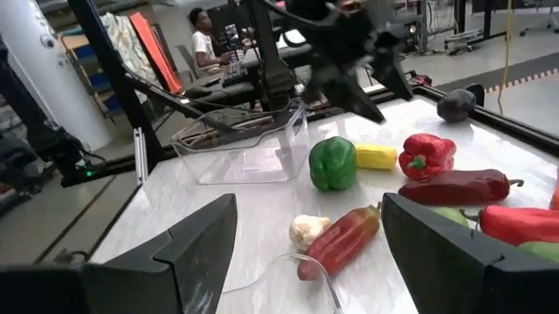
1. If the green pepper at column 333, row 156 were pushed toward the left edge of the photo, would it get horizontally farther from the dark red pepper at column 425, row 160?
Yes.
2. If a reach ended at the red chili at column 338, row 244 instead of the dark red pepper at column 425, row 160, which way must the arm go to fix it, right or left?
Right.
